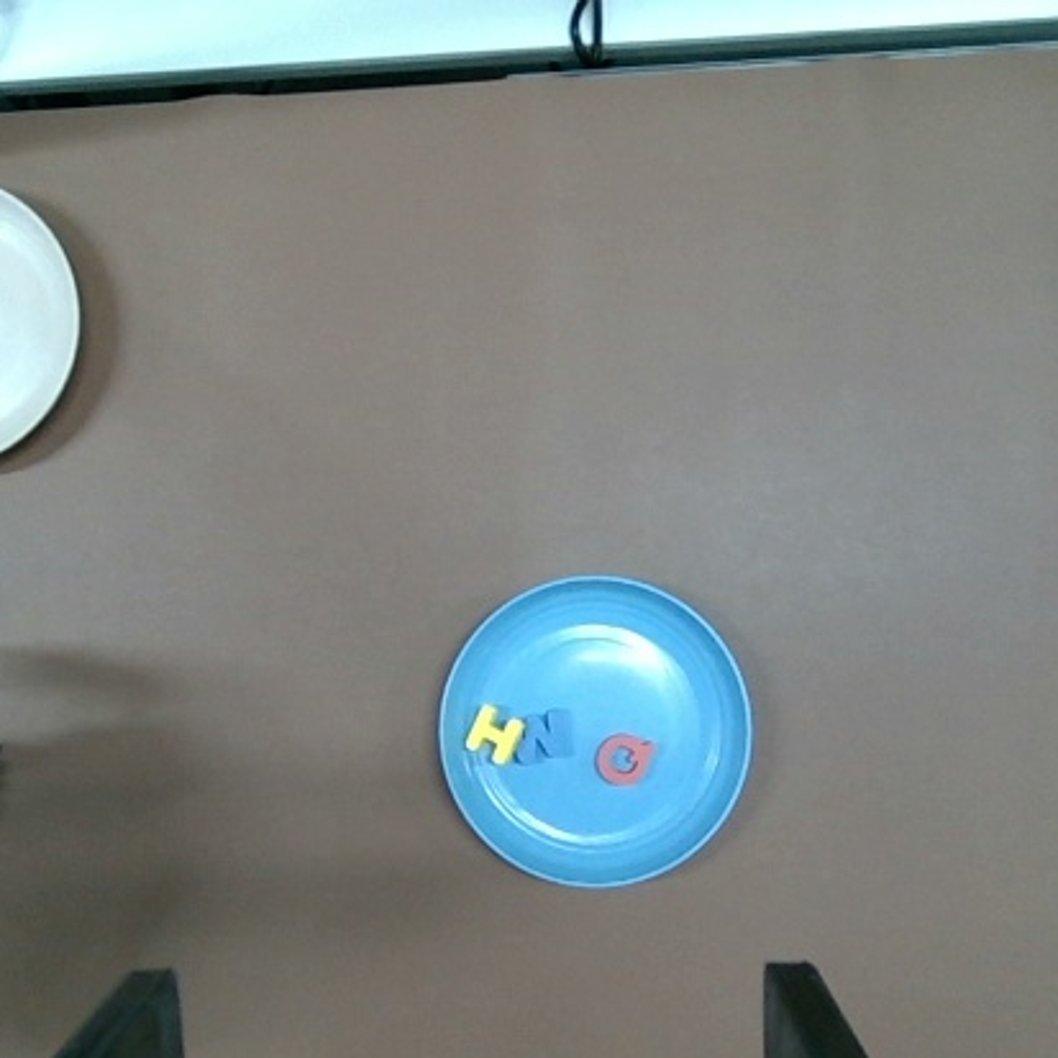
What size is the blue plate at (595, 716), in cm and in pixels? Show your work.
Physical size ≈ 19.7 cm
Opposite edges: (595, 577), (595, 885)
Apparent size = 885 - 577 = 308 px
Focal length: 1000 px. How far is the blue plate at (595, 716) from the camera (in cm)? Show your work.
Depth = focal length × physical size / apparent size = 1000 × 19.7 / 308 = 64.0 cm
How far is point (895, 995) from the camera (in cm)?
64.2
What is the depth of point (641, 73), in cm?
65.6
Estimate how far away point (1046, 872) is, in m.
0.637
